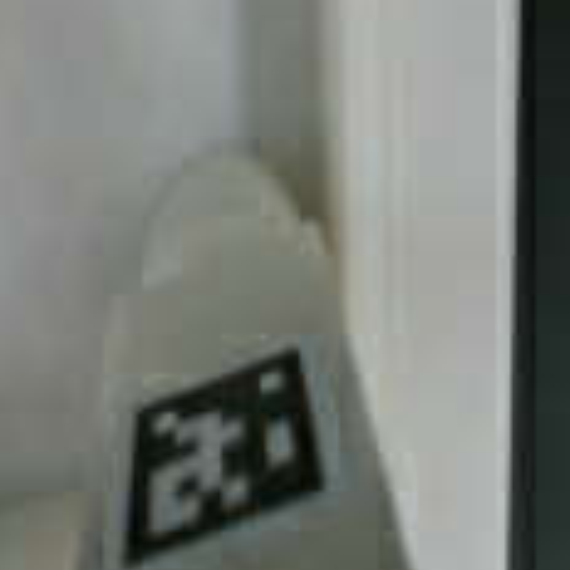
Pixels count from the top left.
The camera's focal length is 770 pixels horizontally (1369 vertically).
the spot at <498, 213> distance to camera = 125 millimeters
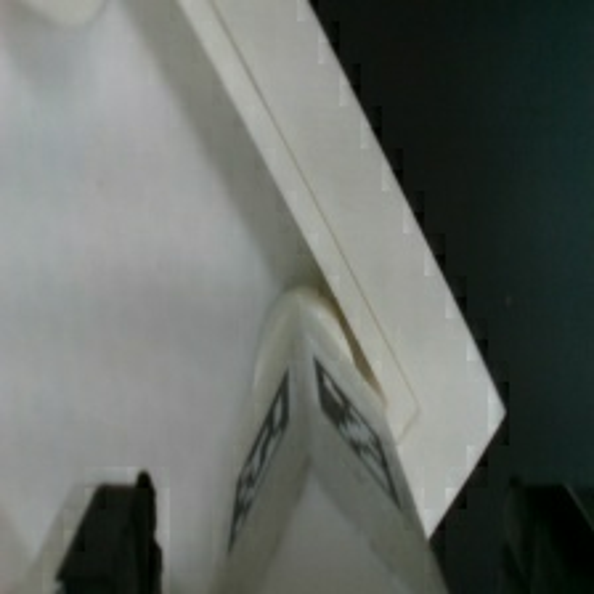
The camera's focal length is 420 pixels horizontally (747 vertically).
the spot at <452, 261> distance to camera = 157 millimeters
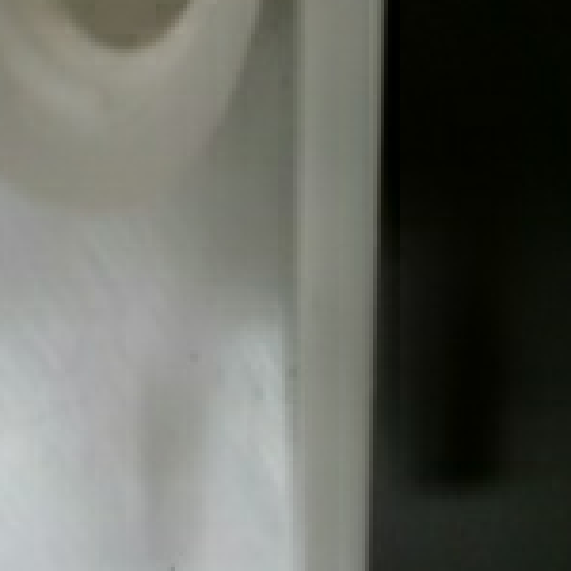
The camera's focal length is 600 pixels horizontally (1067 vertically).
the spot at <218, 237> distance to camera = 93 millimeters
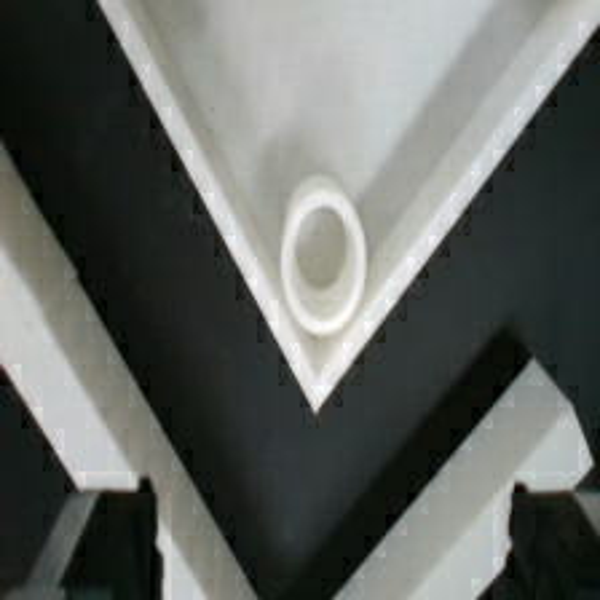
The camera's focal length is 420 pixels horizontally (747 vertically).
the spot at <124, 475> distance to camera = 175 millimeters
